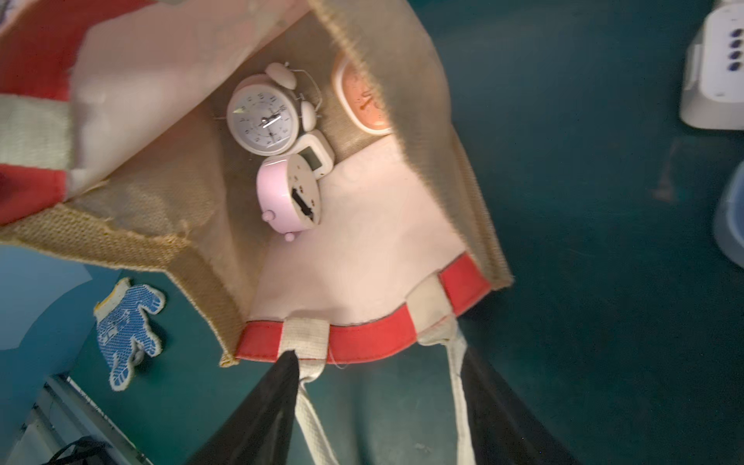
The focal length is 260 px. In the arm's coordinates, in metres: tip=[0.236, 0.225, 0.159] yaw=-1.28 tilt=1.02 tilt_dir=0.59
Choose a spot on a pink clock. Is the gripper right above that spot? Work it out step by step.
Pink clock: at (287, 197)
Going straight down, the gripper lands at: (455, 378)
Gap right in the picture ≈ -0.125 m
Gap up in the picture ≈ 0.145 m
Picture right, in the arm's axes = (cos(yaw), sin(yaw)) = (cos(-1.28), sin(-1.28)) = (0.287, -0.958)
Picture up, in the arm's axes = (-sin(yaw), cos(yaw)) = (0.958, 0.287)
Move = gap right * picture right + gap up * picture up = -0.125 * (0.287, -0.958) + 0.145 * (0.958, 0.287) = (0.103, 0.161) m
Goal = tip + move = (0.236, 0.225) + (0.103, 0.161) = (0.339, 0.386) m
Distance to move = sqrt(0.103^2 + 0.161^2) = 0.191 m
Lined up (within 0.02 m)? 0.191 >= 0.02, so no
